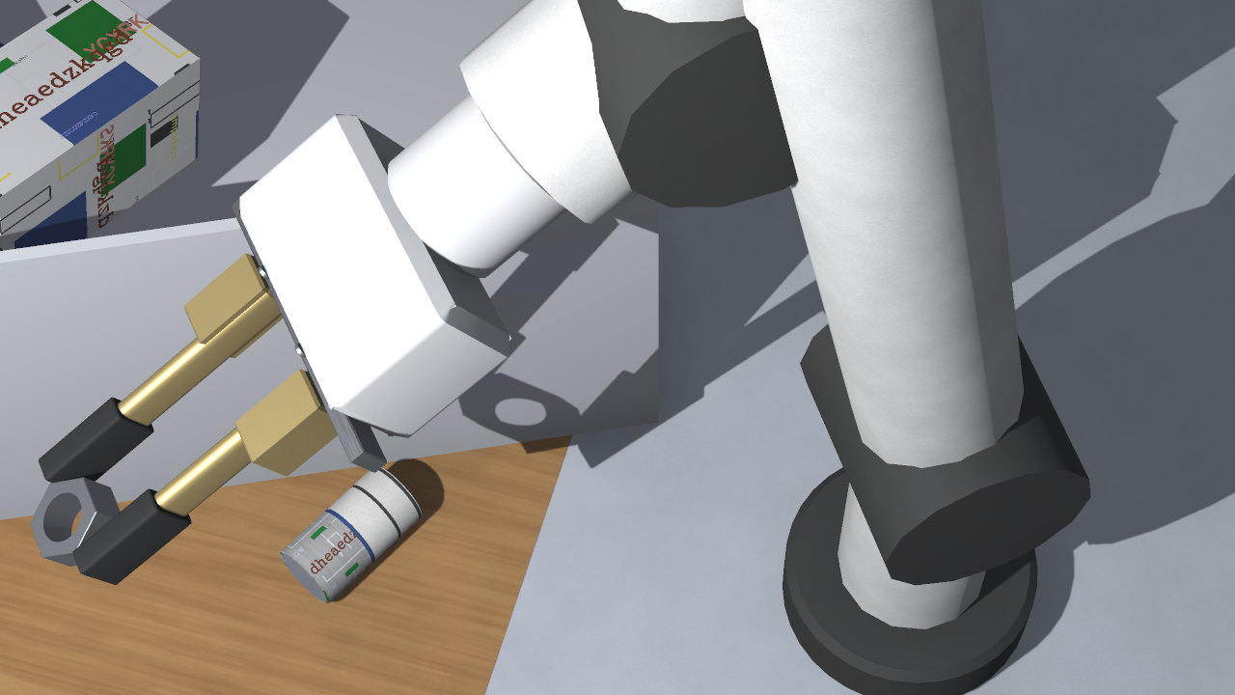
the battery at (x=351, y=534) → the nut at (x=63, y=514) length: 29.6 centimetres
the battery at (x=351, y=534) z distance from camera: 105.0 centimetres
depth of the nut at (x=63, y=514): 76.2 centimetres
the spot at (x=309, y=109) distance from viewpoint: 120.5 centimetres
